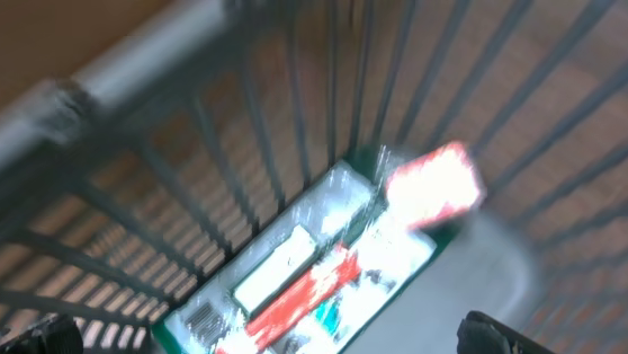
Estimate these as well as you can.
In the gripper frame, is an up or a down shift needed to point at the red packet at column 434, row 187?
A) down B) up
A

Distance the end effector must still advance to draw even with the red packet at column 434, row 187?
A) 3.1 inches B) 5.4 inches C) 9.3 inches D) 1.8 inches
C

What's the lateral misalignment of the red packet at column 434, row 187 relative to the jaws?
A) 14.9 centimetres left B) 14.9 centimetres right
B

